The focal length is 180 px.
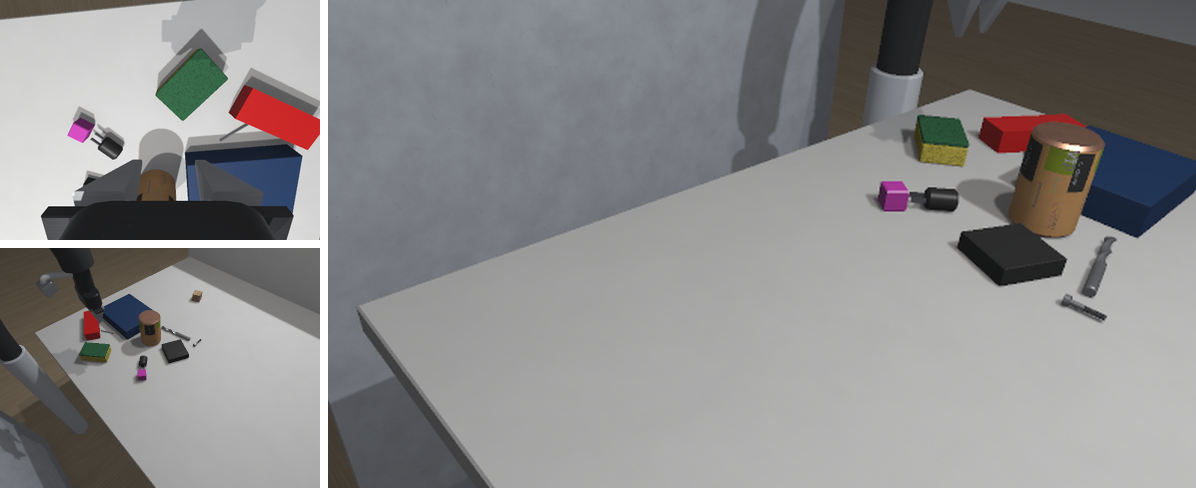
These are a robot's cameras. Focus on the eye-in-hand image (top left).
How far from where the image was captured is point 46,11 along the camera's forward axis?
880 mm

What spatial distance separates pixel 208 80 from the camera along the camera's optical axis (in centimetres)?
24.4

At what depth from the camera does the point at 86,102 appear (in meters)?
0.30

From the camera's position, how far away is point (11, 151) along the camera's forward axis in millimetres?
337

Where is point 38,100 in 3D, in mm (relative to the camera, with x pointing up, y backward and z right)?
(33, -301, -197)

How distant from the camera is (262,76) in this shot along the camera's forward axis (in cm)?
26.9

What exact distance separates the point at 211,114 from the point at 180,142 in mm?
74

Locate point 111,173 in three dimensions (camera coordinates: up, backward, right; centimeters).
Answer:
(-3.0, -10.3, -2.7)

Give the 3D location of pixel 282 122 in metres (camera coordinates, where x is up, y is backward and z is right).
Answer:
(-0.003, -0.261, 0.191)

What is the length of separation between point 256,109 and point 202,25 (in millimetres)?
149

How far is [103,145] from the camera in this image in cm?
29.7

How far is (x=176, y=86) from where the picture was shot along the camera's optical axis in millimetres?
249

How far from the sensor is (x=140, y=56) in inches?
10.59

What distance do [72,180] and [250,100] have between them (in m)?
0.35

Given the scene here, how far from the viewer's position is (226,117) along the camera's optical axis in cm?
29.6
